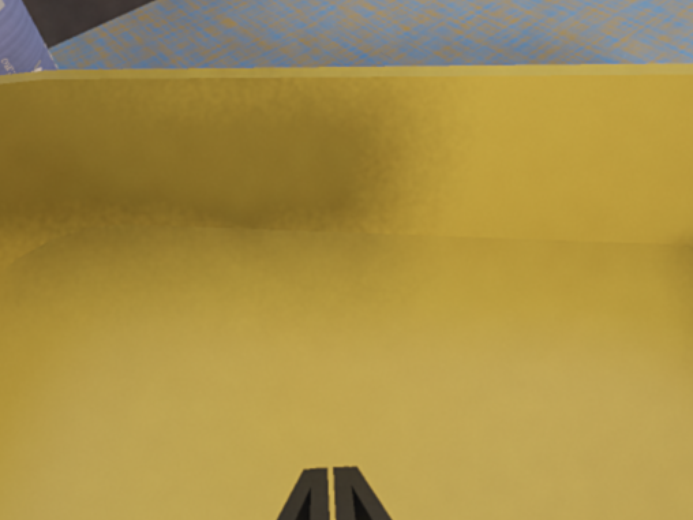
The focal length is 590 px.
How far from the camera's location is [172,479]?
172mm

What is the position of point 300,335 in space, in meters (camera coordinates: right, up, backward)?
(-0.015, -0.025, -0.199)

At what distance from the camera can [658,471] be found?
16.4 centimetres

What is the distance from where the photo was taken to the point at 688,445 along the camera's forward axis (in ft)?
0.549

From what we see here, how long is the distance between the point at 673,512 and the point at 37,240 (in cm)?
23.3

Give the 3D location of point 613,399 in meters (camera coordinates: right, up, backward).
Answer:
(0.078, -0.041, -0.177)

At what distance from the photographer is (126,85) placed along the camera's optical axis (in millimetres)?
182

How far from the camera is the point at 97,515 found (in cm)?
16.8

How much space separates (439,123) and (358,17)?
0.172m

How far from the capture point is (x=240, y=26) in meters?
0.329

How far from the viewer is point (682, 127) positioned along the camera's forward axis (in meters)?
0.172

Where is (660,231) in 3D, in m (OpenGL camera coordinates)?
(0.107, 0.010, -0.205)

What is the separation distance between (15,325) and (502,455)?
172 mm

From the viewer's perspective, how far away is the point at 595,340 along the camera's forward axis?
189 mm

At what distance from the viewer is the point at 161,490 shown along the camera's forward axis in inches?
6.71
